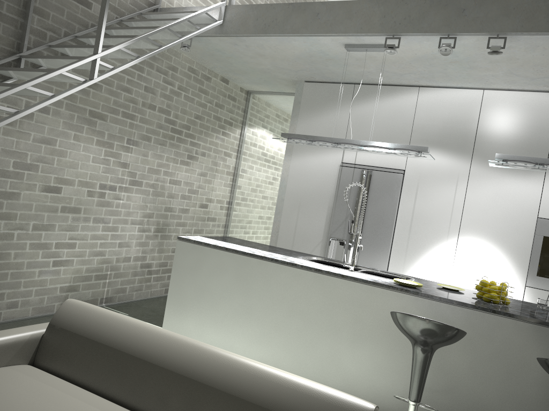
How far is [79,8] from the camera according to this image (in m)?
4.34

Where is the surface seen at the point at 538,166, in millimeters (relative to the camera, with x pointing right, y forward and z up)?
(2002, 3604, 295)

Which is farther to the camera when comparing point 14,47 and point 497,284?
point 497,284

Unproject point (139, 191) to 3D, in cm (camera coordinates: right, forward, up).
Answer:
(-153, 540, 16)

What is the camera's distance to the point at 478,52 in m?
4.09

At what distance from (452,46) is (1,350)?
12.2 ft

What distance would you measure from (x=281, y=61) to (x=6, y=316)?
3736mm

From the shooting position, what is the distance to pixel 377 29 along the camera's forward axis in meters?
4.06

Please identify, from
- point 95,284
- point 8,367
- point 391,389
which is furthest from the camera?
point 95,284

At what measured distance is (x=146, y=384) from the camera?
2.23 m

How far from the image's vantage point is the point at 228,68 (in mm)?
6039

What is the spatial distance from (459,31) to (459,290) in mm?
2050

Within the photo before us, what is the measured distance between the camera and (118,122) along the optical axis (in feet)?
16.3

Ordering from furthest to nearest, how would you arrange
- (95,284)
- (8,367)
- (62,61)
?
(95,284), (62,61), (8,367)

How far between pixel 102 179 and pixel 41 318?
4.79ft

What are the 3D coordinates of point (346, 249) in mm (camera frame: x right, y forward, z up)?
(837, 5562, -517)

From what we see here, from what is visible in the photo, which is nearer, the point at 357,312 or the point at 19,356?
the point at 19,356

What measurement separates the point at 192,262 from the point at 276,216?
1.97m

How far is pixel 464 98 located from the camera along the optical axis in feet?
16.8

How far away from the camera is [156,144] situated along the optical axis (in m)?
5.53

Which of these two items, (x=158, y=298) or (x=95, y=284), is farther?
(x=158, y=298)

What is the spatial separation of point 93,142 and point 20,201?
0.92 m

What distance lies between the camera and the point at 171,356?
2252mm
